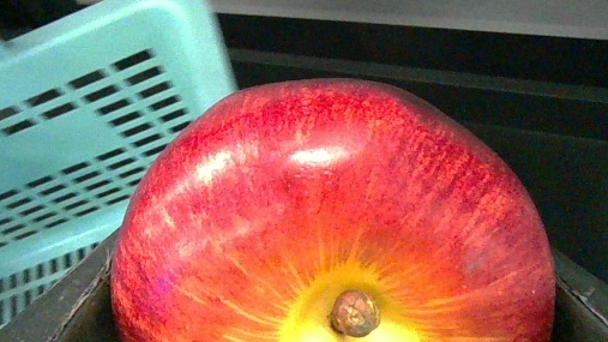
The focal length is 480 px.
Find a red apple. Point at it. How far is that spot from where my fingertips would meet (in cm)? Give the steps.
Where the fingertips would meet: at (320, 243), depth ≈ 10.0 cm
Red apple: at (331, 252), depth ≈ 6.5 cm
Forward = object depth - fingertip depth = 6.5 - 10.0 = -3.5 cm
Right of the fingertips ≈ -0.1 cm
Down from the fingertips ≈ -0.7 cm
Total distance = √(forward² + right² + down²) = √((-3.5)² + (-0.1)² + (-0.7)²) = 3.6 cm
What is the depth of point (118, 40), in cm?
26.6
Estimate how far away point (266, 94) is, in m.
0.074
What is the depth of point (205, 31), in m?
0.241
